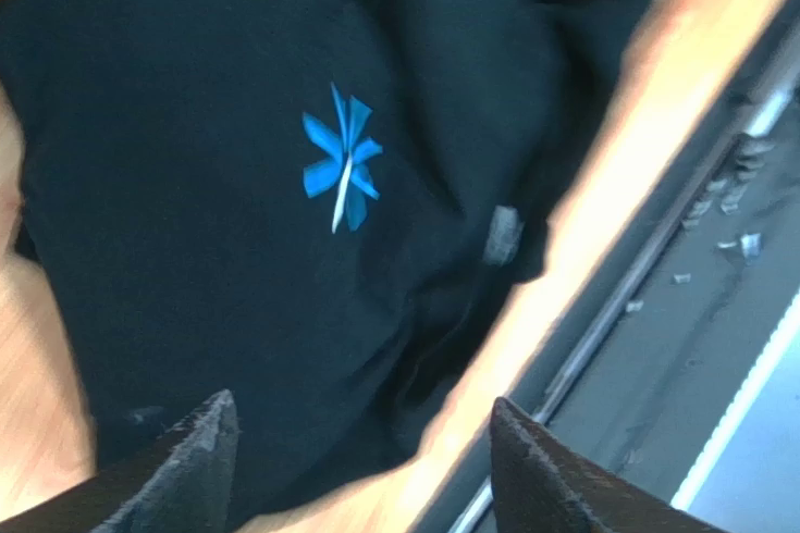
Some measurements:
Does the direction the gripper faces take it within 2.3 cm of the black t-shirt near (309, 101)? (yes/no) no
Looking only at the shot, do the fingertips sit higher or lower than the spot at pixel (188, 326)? The fingertips are lower in the shot.
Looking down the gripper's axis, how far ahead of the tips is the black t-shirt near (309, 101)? Looks like 0.190 m.
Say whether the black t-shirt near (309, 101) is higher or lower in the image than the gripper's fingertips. In the image, the black t-shirt near (309, 101) appears higher than the gripper's fingertips.
